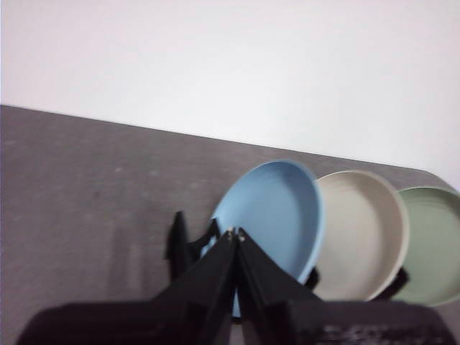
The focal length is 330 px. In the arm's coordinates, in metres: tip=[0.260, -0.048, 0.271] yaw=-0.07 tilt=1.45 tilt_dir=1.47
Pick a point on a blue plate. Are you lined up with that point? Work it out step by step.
Blue plate: at (277, 208)
Going straight down, the gripper lands: below the image
Offset right in the image ≈ 0.098 m
Offset up in the image ≈ 0.260 m
Image right, in the arm's axes = (cos(yaw), sin(yaw)) = (cos(-0.07), sin(-0.07)) = (0.998, -0.070)
Image up, in the arm's axes = (-sin(yaw), cos(yaw)) = (0.070, 0.998)
Move = offset right × image right + offset up × image up = 0.098 × (0.998, -0.070) + 0.260 × (0.070, 0.998) = (0.116, 0.253) m
New position = tip + move = (0.260, -0.048) + (0.116, 0.253) = (0.376, 0.205) m
Distance to move = √(0.116² + 0.253²) = 0.278 m
Lined up (within 0.02 m)? 0.278 ≥ 0.02, so no
